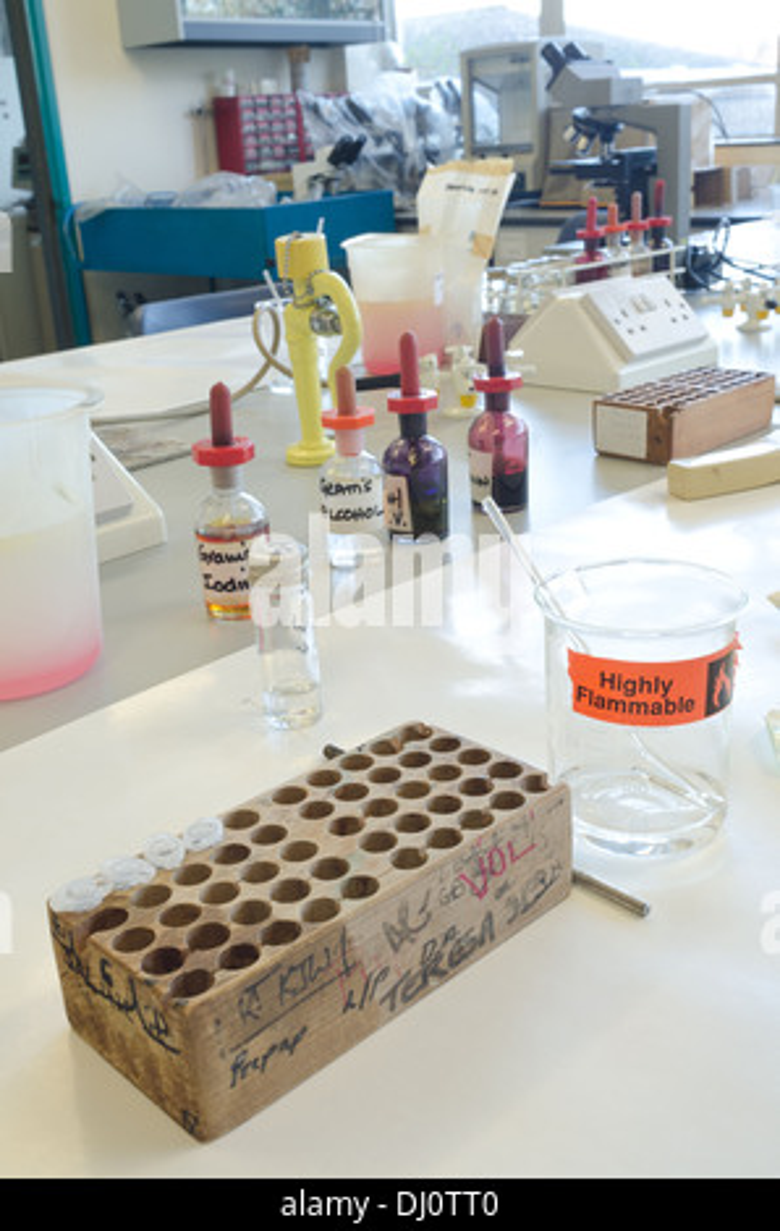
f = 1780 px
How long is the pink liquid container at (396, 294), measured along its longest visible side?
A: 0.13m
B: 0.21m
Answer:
A
